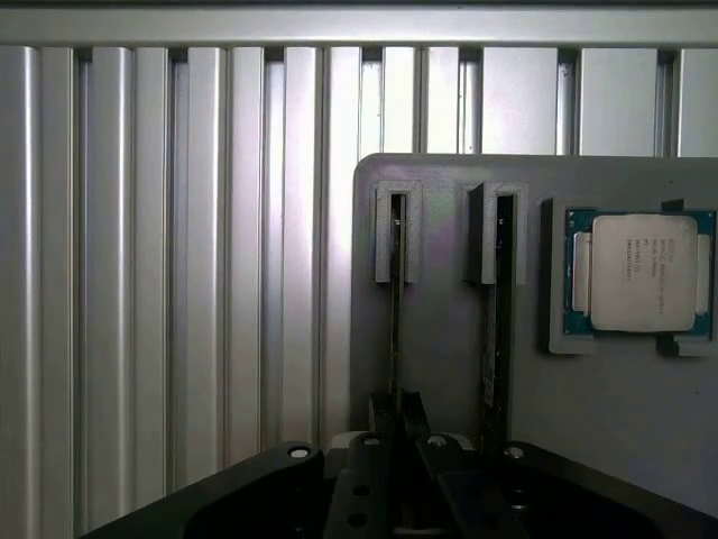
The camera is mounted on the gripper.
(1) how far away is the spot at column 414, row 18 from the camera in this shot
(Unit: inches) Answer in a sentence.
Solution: In this image, the depth of the spot at column 414, row 18 is roughly 7.0 inches.
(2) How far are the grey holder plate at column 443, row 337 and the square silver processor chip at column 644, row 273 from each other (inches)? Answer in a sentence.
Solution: The straight-line distance between the grey holder plate at column 443, row 337 and the square silver processor chip at column 644, row 273 is 3.0 inches.
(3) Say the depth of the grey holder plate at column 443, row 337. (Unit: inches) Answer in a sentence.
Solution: In camera coordinates, the grey holder plate at column 443, row 337 has a depth of 6.8 inches.
